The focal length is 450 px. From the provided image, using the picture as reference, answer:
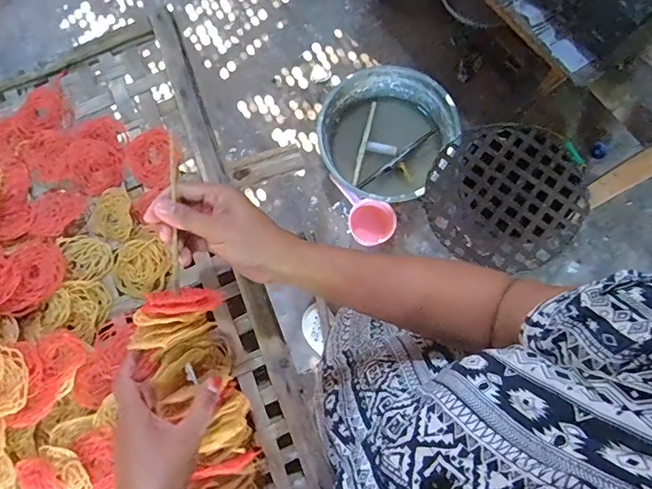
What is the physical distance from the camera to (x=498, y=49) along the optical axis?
1444 mm

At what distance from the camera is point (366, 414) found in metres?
0.453

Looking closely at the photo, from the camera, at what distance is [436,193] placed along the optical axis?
4.090ft

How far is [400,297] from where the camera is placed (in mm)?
411

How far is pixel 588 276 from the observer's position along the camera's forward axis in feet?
4.462

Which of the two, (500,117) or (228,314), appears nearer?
(228,314)

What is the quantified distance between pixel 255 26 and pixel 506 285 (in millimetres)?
1530

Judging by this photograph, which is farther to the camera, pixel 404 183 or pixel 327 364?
pixel 404 183

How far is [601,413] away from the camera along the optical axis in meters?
0.236

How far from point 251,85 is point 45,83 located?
1.087 meters

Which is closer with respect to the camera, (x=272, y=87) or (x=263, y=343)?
(x=263, y=343)

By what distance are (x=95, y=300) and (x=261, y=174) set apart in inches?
9.33

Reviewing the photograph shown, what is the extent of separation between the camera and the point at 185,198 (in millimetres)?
407

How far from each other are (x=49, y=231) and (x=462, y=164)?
39.22 inches

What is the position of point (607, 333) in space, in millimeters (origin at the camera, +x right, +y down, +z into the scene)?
(176, 55, 276)

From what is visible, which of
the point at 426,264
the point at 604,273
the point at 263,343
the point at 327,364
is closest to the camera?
the point at 426,264

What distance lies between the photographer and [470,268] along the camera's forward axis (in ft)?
1.396

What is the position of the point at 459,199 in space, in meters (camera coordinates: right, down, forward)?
(0.365, -0.124, 1.216)

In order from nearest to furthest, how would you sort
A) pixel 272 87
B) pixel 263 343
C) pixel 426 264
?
pixel 426 264 → pixel 263 343 → pixel 272 87

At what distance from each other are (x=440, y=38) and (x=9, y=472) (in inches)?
65.73

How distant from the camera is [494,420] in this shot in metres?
0.290

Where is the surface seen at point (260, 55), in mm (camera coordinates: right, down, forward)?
(-234, -677, 1616)

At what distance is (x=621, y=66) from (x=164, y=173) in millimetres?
1503
